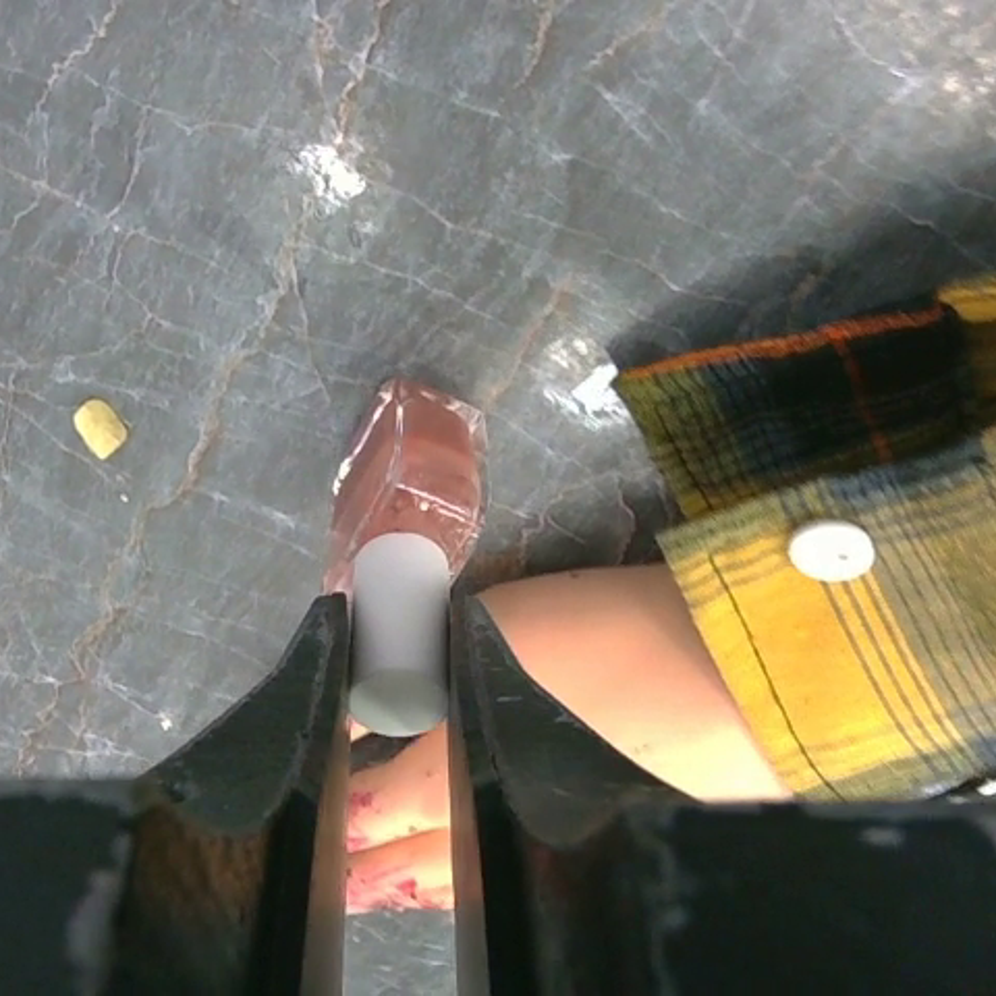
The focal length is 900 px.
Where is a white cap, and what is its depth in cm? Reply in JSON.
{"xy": [399, 561], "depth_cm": 14.4}
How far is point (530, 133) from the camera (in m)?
0.152
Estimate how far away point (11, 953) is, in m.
0.030
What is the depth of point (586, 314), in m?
0.170
